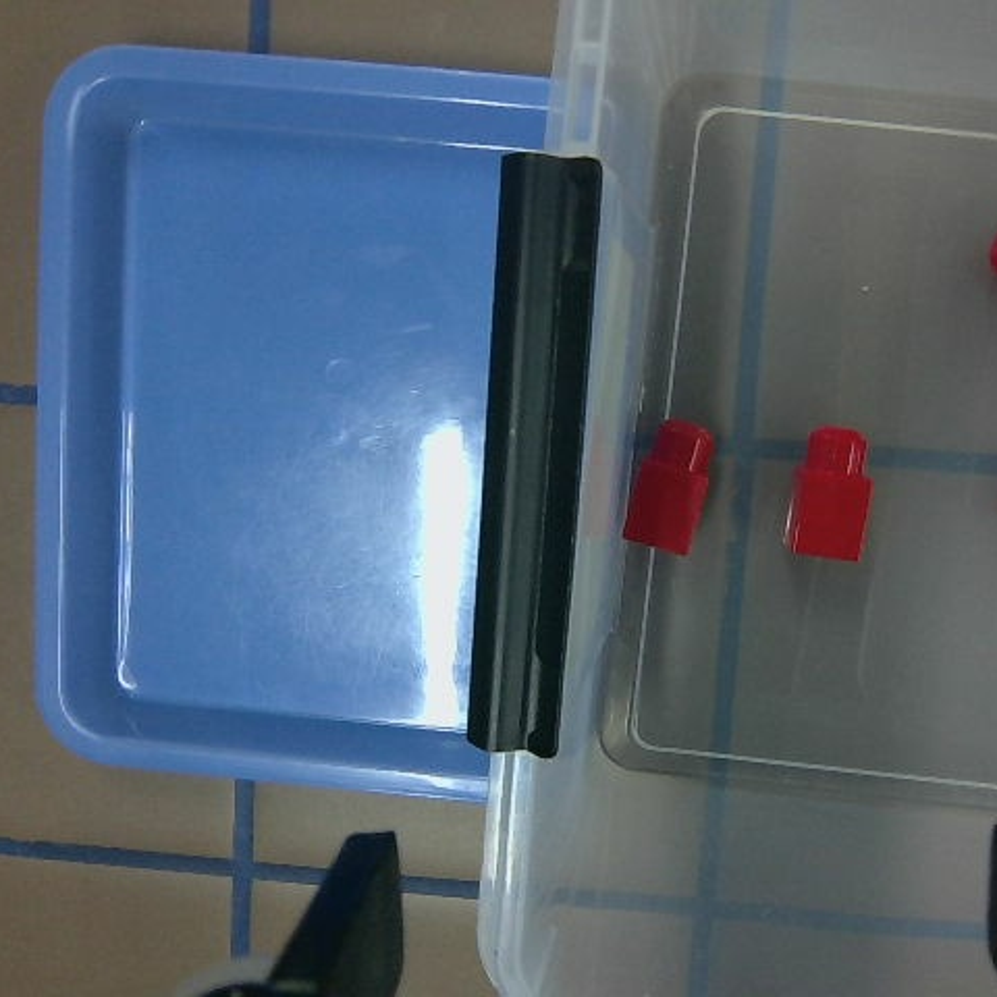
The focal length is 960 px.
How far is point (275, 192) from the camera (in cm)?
44.8
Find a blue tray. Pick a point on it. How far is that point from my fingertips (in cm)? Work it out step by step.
Where the fingertips would meet: pixel (688, 847), depth ≈ 16.0 cm
Blue tray: pixel (268, 229), depth ≈ 45.0 cm
Ahead = object depth - fingertip depth = 45.0 - 16.0 = 29.0 cm
Right of the fingertips ≈ -17.4 cm
Down from the fingertips ≈ -18.5 cm
Total distance = √(ahead² + right² + down²) = √(29.0² + (-17.4)² + (-18.5)²) = 38.5 cm
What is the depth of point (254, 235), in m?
0.45
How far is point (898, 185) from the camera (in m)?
0.43
